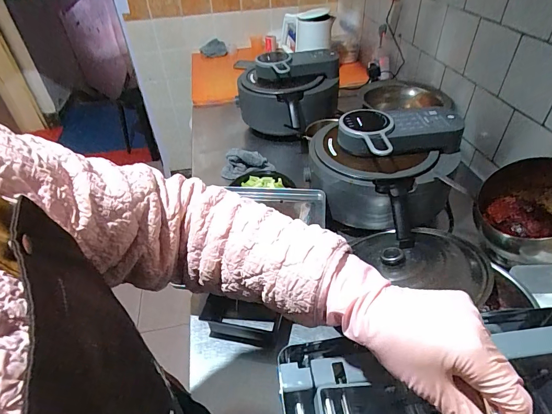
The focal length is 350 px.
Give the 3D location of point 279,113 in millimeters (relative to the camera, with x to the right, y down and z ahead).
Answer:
(10, -289, 1082)

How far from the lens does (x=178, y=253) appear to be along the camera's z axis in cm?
34.8

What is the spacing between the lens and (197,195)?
35.1 centimetres

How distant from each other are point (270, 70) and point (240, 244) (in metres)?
0.92

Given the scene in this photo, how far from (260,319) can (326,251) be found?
443 mm

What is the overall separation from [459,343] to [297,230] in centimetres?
15.0

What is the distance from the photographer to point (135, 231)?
30.1 cm

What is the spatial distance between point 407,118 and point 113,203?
0.69m

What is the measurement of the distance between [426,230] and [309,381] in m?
0.57

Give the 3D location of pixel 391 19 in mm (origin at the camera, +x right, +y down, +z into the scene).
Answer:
(419, -683, 1276)

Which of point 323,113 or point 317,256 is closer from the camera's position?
point 317,256

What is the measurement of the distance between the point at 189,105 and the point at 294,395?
1.83m

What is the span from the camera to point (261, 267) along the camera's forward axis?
0.30 meters

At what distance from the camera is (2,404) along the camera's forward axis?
5.38 inches

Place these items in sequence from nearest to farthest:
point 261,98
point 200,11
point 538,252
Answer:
point 538,252 < point 261,98 < point 200,11

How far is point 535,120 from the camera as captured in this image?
2.614ft

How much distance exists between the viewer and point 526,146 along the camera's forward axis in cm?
84.6

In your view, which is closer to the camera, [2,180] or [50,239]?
[2,180]

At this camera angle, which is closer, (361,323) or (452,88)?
(361,323)

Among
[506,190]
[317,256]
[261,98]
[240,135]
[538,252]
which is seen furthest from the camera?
[240,135]

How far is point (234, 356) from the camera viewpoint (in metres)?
0.65

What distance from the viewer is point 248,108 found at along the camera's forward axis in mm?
1140

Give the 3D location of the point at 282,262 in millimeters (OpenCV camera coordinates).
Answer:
(5, 46, 294)
